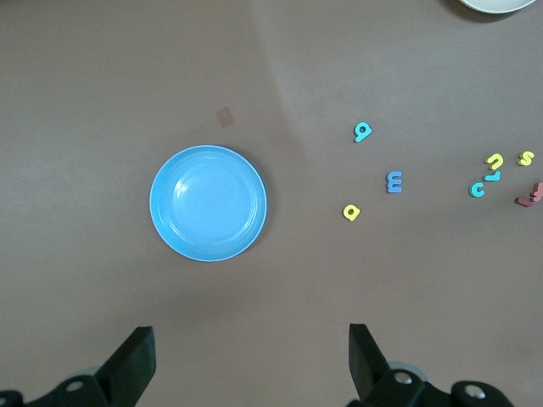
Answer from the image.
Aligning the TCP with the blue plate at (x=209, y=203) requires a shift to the left.
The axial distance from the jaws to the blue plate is forty-one centimetres.
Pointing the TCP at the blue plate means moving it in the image up.
